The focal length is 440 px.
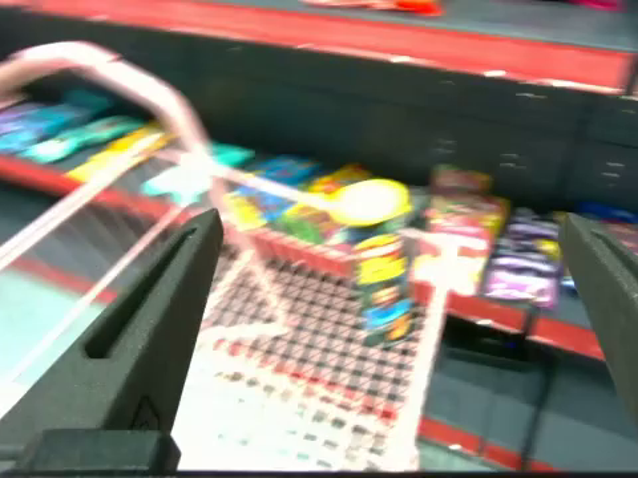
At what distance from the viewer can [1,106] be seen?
50.64 inches

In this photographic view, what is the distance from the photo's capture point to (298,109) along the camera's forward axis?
3.249 feet

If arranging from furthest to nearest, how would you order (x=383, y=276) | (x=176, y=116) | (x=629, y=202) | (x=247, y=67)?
(x=247, y=67) > (x=629, y=202) > (x=176, y=116) > (x=383, y=276)

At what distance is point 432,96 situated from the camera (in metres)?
0.83

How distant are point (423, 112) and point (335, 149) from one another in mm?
234

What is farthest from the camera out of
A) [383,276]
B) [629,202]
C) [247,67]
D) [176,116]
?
[247,67]

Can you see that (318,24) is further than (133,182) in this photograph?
No

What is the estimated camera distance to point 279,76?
95.7cm

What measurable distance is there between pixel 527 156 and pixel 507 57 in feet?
1.36

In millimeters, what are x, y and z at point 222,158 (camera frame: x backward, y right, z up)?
(-1029, -218, 185)

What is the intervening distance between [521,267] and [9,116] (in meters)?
1.33

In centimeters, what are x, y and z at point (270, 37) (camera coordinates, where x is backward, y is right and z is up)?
(-58.1, -6.2, 26.4)

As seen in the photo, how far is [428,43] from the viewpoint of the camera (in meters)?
0.49

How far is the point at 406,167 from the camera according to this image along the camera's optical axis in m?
0.96

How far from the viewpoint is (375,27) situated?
521mm

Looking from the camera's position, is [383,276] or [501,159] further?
[501,159]

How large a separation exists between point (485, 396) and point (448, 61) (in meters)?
0.80

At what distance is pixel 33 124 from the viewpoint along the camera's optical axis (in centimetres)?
119.9

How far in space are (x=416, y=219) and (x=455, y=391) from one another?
44.4 cm

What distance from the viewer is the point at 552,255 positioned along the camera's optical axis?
0.73 meters

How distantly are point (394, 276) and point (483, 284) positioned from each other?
1.009ft

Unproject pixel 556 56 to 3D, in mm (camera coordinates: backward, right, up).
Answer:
(-435, 250, 192)

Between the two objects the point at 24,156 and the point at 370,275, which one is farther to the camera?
the point at 24,156
